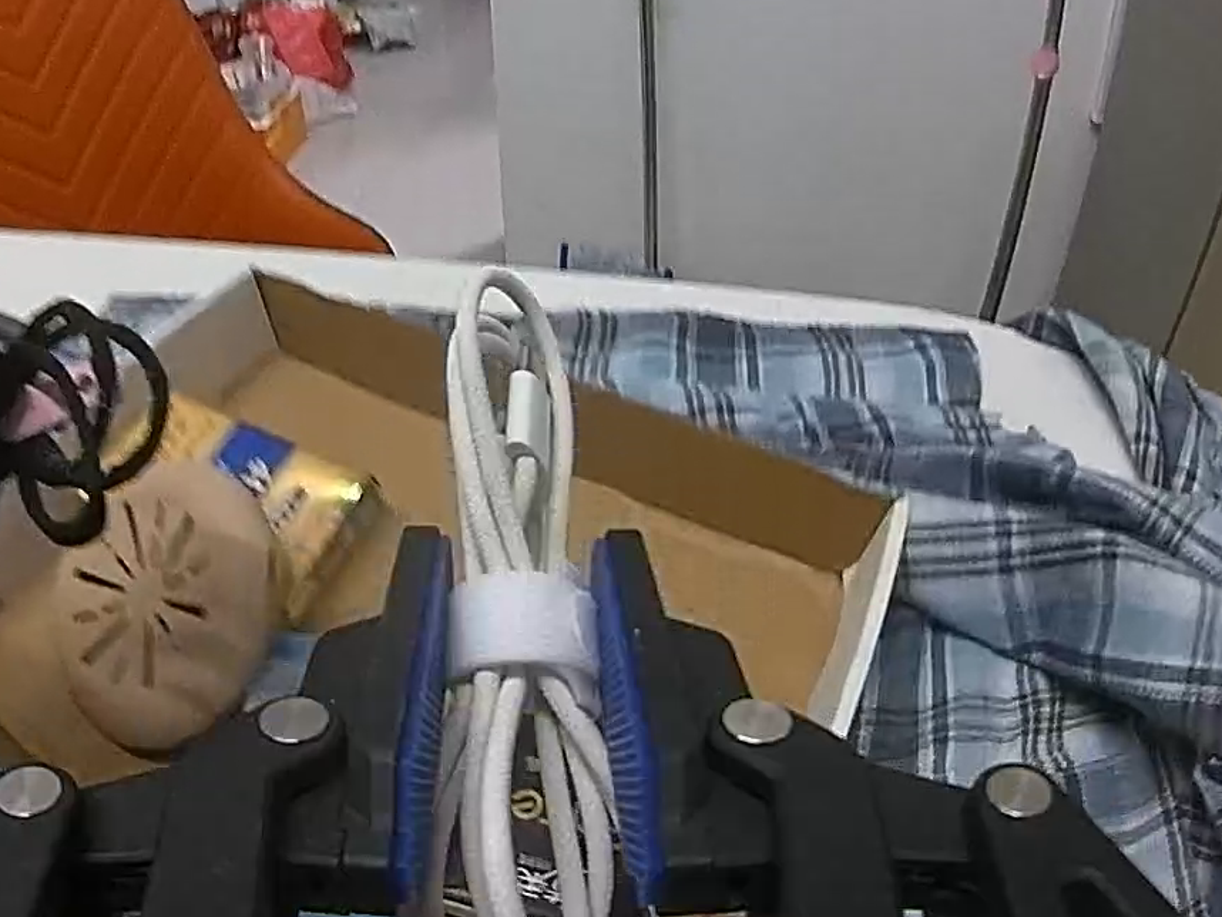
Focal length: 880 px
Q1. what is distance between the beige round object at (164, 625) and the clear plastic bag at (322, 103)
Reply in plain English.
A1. Looks like 92.7 inches.

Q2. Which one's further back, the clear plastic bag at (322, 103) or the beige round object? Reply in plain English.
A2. The clear plastic bag is further away.

